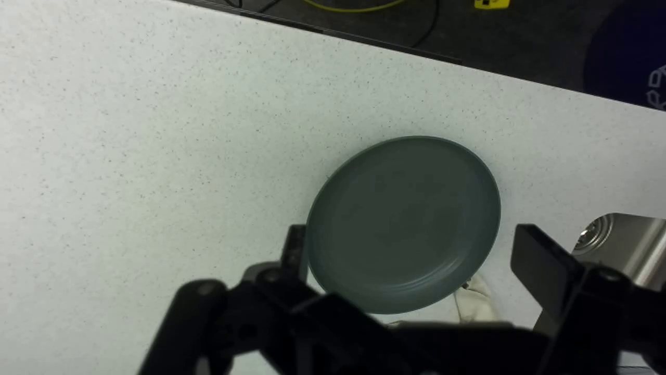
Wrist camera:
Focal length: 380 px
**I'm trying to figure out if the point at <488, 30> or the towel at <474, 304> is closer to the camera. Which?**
the towel at <474, 304>

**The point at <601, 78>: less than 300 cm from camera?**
yes

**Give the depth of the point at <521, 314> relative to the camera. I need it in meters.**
0.618 m

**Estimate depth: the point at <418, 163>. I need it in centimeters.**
47.5 cm

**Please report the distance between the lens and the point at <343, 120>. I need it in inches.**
17.4 in

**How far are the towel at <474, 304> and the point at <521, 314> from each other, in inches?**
4.3 in

